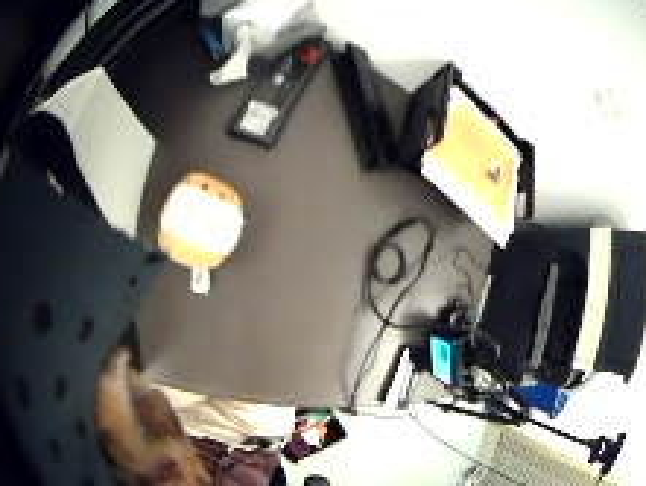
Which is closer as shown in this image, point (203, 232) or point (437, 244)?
point (203, 232)

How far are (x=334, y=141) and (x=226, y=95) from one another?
22.0 centimetres

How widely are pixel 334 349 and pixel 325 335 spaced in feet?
0.115

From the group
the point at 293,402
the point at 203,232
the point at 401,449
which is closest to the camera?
the point at 203,232

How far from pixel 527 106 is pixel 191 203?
0.664m

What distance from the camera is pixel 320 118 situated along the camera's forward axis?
1.306 feet

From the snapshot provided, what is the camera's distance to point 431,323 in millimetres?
446

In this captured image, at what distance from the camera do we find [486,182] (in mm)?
396

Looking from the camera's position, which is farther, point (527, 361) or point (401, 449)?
point (401, 449)

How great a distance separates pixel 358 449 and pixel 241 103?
1846 millimetres

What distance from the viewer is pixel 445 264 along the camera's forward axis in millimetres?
462

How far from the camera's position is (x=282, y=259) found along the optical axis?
372mm

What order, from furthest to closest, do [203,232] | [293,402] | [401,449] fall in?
[401,449]
[293,402]
[203,232]

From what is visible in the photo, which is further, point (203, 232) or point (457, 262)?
point (457, 262)

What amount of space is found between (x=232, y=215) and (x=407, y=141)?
34.1cm

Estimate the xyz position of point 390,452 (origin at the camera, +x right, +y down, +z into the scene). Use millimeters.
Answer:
(401, 1582, 1169)

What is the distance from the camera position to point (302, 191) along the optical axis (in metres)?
0.386

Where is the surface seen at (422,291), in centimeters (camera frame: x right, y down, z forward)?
(21.4, 10.6, 44.1)

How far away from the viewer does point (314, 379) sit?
1.222 ft

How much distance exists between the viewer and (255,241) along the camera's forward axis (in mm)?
362

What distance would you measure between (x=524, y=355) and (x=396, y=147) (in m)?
0.818

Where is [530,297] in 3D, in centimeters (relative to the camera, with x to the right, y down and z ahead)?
(74.5, 19.1, 55.6)

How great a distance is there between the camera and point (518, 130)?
0.392 m
